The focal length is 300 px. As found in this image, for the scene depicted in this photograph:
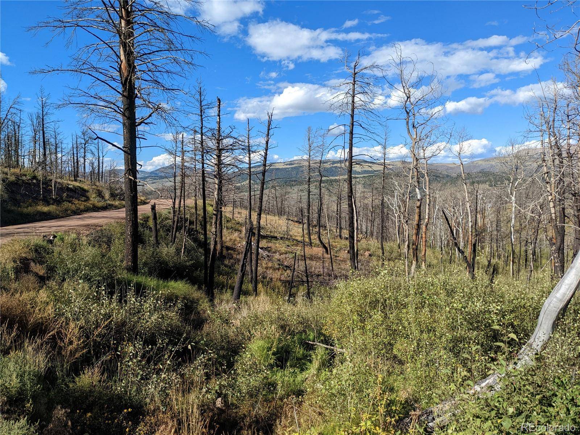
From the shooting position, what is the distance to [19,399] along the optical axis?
3711 millimetres

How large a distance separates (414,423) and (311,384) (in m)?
2.01

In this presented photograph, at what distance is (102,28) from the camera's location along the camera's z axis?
7.18 meters

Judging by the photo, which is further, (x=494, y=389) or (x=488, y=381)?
(x=488, y=381)

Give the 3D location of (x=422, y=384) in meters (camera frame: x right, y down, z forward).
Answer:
(2.21, 2.79, 5.01)

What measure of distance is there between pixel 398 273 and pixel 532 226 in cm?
2177

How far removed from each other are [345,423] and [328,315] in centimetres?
506

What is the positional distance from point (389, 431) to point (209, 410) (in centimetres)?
269

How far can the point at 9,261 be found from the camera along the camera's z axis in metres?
6.91

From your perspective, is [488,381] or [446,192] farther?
[446,192]

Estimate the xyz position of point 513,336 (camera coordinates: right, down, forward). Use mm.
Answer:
(2495, 1327, 3344)

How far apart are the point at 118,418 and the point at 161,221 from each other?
2099 centimetres

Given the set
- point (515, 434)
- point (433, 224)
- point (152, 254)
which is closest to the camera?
point (515, 434)

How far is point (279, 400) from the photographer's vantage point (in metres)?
5.51

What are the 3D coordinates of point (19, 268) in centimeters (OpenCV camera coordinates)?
(-629, 119, 698)

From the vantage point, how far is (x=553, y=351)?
164 inches

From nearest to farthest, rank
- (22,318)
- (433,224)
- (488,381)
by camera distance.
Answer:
(488,381) < (22,318) < (433,224)

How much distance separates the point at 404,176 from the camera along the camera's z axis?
77.1 ft

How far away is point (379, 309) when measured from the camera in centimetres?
759

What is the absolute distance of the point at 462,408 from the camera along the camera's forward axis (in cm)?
338

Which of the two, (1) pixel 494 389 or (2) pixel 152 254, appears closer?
(1) pixel 494 389

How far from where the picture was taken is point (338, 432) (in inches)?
156

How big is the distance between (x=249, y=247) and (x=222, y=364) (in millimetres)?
7686
